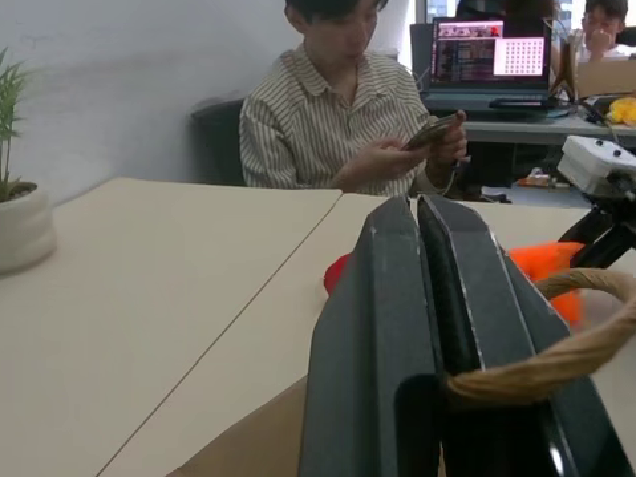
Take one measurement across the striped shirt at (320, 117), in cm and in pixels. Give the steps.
True size ≈ 41.8 cm
Opposite edges: (240, 117), (428, 117)
Size in pixels = 428 - 240 = 188 px
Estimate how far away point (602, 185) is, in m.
0.38
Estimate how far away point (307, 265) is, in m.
0.59
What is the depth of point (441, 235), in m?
0.08
